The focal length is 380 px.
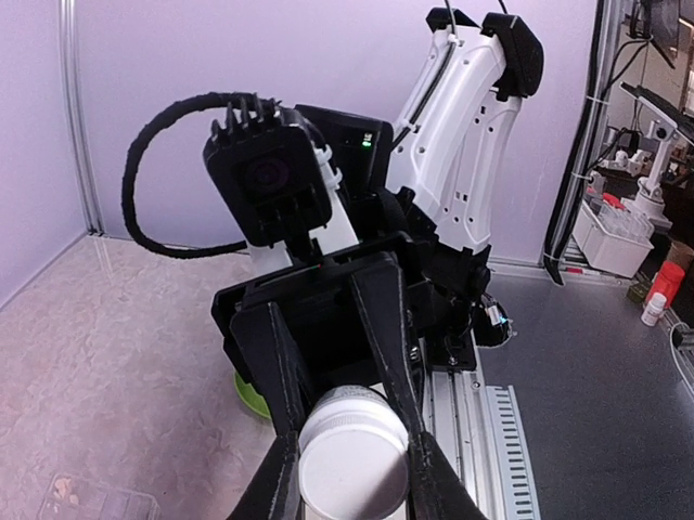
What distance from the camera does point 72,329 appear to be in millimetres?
476

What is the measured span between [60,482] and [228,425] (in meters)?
0.213

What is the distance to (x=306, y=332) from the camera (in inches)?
6.61

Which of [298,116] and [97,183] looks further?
[97,183]

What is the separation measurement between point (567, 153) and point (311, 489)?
28.22 inches

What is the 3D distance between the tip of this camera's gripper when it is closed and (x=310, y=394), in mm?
64

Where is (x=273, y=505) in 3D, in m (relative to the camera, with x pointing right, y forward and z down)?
(-0.014, 0.063, 0.048)

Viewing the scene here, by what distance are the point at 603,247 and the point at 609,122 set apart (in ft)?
0.881

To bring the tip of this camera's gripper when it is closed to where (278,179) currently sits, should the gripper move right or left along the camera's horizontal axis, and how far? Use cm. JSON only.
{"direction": "left", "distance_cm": 2.5}

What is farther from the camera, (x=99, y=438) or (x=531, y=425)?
(x=531, y=425)

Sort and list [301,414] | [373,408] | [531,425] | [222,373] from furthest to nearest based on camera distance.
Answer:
[222,373] > [531,425] > [301,414] > [373,408]

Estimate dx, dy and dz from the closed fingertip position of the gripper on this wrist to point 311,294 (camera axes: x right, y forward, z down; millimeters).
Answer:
(-17, 66, -37)

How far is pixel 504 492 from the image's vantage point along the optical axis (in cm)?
32.6

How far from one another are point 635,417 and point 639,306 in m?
0.316

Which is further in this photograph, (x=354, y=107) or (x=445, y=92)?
(x=354, y=107)

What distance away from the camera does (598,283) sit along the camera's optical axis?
0.680m

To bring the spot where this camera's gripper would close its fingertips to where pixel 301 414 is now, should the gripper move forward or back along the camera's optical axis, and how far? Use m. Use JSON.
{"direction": "forward", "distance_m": 0.028}

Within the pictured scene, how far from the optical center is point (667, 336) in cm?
53.7

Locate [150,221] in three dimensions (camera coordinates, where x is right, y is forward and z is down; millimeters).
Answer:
(-441, 775, -87)

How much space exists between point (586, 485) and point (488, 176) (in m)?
0.372

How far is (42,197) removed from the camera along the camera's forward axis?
0.602m

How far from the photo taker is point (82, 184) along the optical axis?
2.353ft

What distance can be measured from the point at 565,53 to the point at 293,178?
0.642m

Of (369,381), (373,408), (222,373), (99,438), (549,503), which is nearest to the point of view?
(373,408)

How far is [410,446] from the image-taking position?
8.4 centimetres

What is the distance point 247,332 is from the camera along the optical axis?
14.7cm

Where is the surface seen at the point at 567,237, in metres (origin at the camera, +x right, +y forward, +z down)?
(0.426, 0.661, -0.044)
